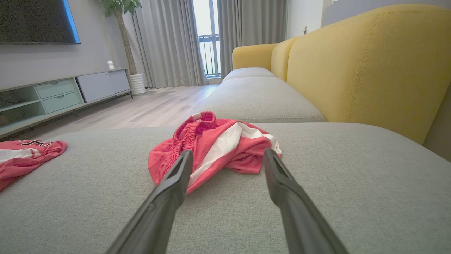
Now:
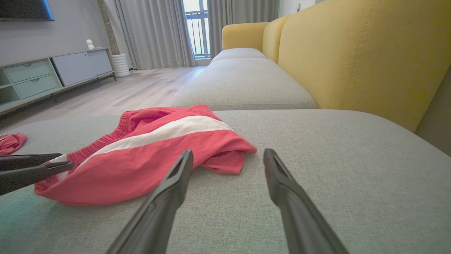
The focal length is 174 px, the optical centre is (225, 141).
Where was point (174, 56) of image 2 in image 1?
[187, 76]
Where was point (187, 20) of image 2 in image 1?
[200, 43]
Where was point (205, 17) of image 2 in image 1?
[217, 40]
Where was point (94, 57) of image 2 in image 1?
[114, 76]
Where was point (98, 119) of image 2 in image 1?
[127, 130]
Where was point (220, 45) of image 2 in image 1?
[230, 65]
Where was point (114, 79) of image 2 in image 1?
[131, 97]
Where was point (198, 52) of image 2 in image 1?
[209, 72]
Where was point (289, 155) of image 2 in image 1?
[300, 159]
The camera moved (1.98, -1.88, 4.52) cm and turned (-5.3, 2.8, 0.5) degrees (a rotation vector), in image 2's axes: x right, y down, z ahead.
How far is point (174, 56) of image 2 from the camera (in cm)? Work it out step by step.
In image 1: (187, 76)
Lens distortion: small
Without the rotation = (187, 76) rotated by (5.3, -2.8, -0.5) degrees = (176, 56)
Parallax in x = 176 - 174 = 2 px, too small to triangulate
Estimated depth ≈ 357.9 cm
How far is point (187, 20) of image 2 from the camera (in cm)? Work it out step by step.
In image 1: (200, 43)
Lens distortion: small
Without the rotation = (200, 43) rotated by (5.3, -2.8, -0.5) degrees = (188, 20)
Parallax in x = 188 - 187 = 1 px, too small to triangulate
Estimated depth ≈ 334.9 cm
